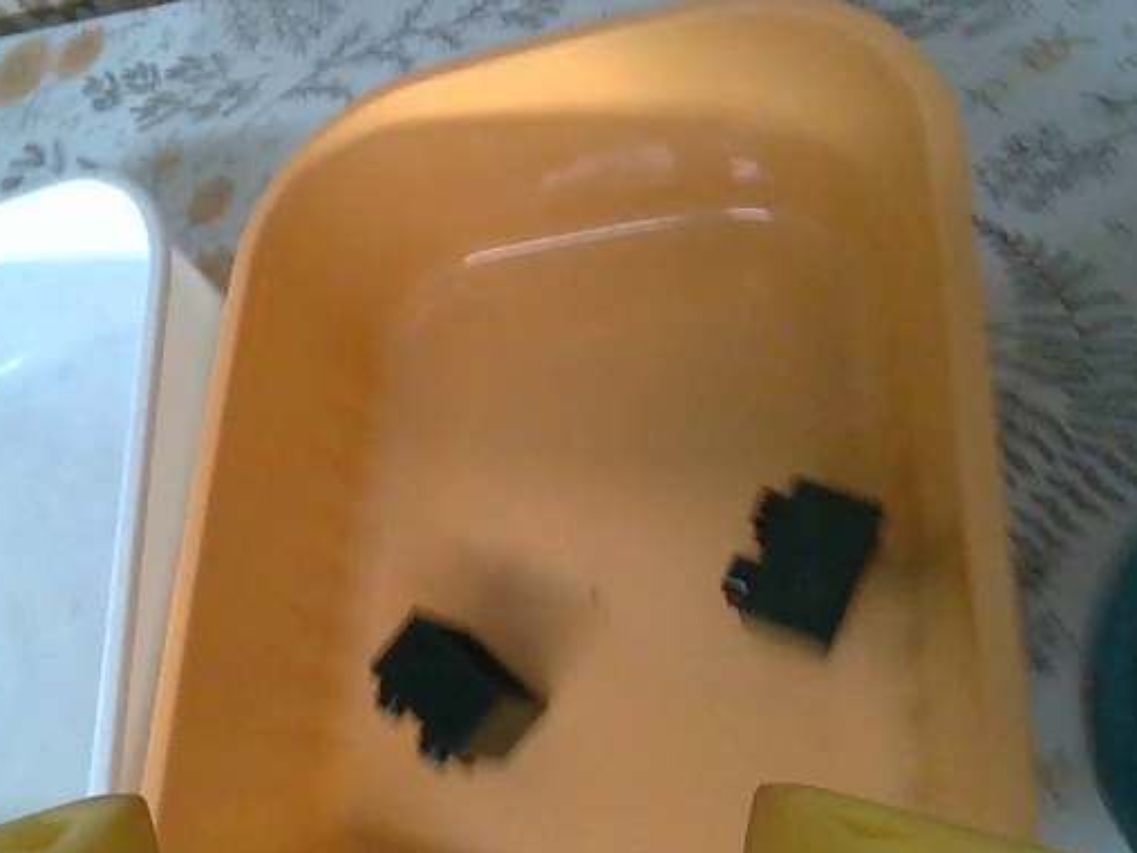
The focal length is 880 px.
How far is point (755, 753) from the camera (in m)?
0.20
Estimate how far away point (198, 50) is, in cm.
37.0
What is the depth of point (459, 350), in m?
0.26
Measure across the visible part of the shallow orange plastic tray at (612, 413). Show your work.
Physical span: about 16.2 cm
Edge pixels: (191, 516), (1006, 516)
Apparent span = 1006 - 191 = 815 px
